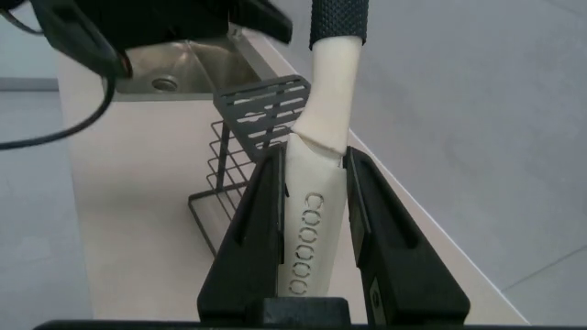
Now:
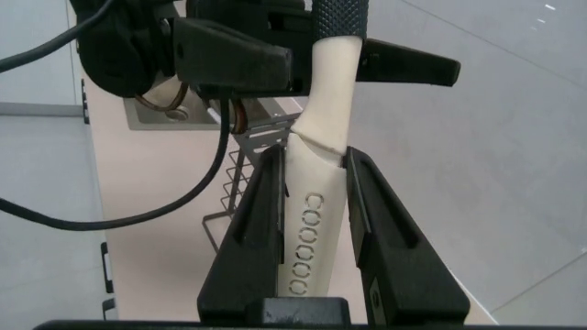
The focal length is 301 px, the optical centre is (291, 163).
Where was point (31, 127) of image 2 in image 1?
[16, 103]
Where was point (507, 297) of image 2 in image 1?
[520, 276]
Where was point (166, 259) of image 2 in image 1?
[147, 245]
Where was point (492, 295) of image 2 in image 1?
[504, 274]
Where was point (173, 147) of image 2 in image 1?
[156, 120]
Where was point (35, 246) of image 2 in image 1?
[28, 226]
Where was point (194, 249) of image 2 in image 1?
[179, 233]
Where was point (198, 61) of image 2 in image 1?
moved
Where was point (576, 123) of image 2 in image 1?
out of view
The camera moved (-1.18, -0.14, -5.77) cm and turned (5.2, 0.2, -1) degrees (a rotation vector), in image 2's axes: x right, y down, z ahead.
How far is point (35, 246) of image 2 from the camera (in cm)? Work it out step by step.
Same point in image 1: (28, 226)
Lens distortion: small
Without the rotation = (28, 226) rotated by (-5.2, -0.2, 1) degrees = (19, 251)
Disparity in x = 19 - 35 = -16 px
Pixels from centre = 19 - 291 = -272 px
Depth = (focal length · move right - pixels from centre · move ahead) / disparity = (301 · (-1.18) - (-272) · (-5.77)) / (-16) = (-355.18 - 1569.44) / (-16) = -1924.62 / (-16) = 120.3 cm
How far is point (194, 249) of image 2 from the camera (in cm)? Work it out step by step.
Same point in image 1: (179, 233)
Lens distortion: small
Without the rotation = (179, 233) rotated by (-5.2, -0.2, 1) degrees = (173, 261)
Disparity in x = 173 - 194 = -21 px
Pixels from centre = 173 - 291 = -118 px
Depth = (focal length · move right - pixels from centre · move ahead) / disparity = (301 · (-1.18) - (-118) · (-5.77)) / (-21) = (-355.18 - 680.86) / (-21) = -1036.04 / (-21) = 49.3 cm
